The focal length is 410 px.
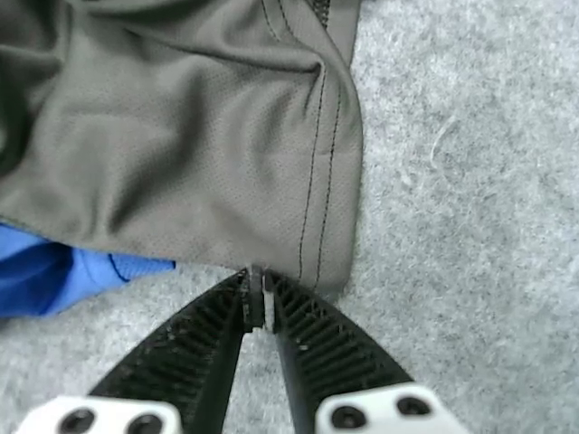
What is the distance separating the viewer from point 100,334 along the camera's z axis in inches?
5.54

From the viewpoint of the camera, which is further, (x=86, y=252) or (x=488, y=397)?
(x=488, y=397)

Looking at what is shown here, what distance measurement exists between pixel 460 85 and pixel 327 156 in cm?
6.0

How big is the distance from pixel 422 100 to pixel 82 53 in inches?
4.66

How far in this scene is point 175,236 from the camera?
130 millimetres

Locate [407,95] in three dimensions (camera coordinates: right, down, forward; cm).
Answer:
(4.8, -4.3, 15.5)

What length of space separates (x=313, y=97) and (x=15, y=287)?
110 mm

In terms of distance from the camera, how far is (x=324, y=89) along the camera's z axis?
0.480 ft

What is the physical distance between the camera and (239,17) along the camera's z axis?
0.141m

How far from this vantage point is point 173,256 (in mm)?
128

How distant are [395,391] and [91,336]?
0.350 feet

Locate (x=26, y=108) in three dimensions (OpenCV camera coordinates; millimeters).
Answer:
(-78, -32, 128)

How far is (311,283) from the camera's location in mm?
142

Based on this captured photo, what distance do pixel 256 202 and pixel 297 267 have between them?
2.6 cm

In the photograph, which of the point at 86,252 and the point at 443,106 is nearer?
the point at 86,252

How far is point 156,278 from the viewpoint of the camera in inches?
5.65

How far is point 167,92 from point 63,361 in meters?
0.097

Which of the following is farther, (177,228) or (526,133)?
(526,133)

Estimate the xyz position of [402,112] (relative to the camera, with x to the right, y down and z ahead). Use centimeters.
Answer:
(4.6, -3.7, 15.4)

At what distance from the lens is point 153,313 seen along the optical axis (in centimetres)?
14.2

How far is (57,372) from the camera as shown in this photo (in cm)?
13.9
